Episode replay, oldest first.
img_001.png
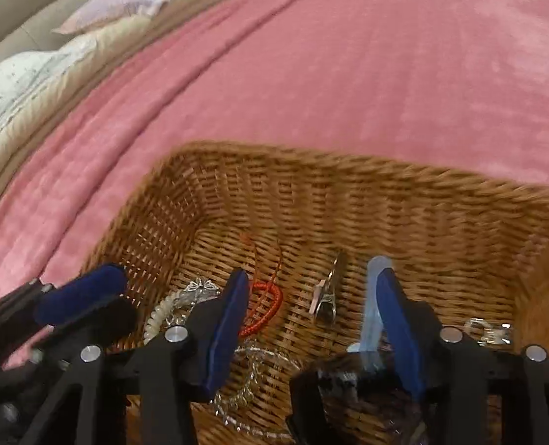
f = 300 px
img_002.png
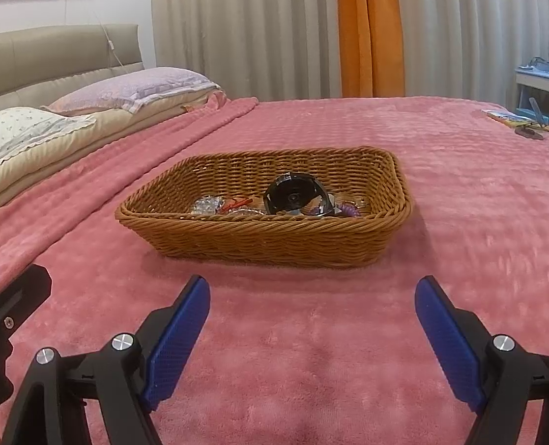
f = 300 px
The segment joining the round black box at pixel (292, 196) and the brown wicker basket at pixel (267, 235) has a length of 7 centimeters.
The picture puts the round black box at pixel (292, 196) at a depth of 30 centimeters.
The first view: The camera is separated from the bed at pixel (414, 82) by 29 centimeters.
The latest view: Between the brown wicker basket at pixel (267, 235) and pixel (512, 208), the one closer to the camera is the brown wicker basket at pixel (267, 235).
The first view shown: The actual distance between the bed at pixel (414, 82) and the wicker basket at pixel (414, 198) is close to 22 centimeters.
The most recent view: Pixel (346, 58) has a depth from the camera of 171 centimeters.
